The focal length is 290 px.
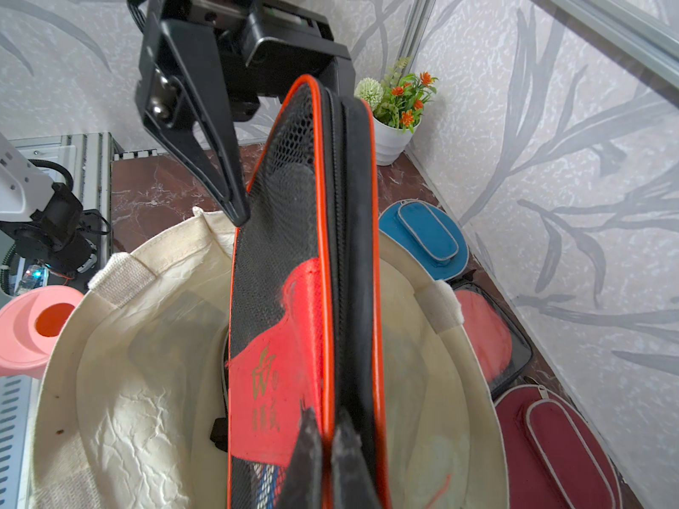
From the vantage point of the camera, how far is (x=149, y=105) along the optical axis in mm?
148

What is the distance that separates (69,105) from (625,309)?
3.492 feet

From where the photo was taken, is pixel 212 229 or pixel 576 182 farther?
pixel 576 182

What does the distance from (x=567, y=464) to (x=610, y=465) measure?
0.083m

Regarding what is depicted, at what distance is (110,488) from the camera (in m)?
0.186

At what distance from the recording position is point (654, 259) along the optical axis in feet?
1.405

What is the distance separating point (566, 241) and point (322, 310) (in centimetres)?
58.9

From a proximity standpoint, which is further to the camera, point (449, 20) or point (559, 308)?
point (449, 20)

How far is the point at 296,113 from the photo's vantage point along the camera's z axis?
120 millimetres

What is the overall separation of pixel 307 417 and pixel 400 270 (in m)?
0.195

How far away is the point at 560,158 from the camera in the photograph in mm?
504

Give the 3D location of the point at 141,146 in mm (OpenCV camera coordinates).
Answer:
(-480, -243, 666)

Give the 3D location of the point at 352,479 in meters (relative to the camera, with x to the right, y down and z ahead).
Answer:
(0.003, 0.048, 0.065)

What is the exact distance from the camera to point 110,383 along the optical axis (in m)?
0.236

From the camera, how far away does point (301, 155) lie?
11.5cm

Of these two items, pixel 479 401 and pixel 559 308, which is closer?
pixel 479 401

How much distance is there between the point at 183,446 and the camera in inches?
9.29
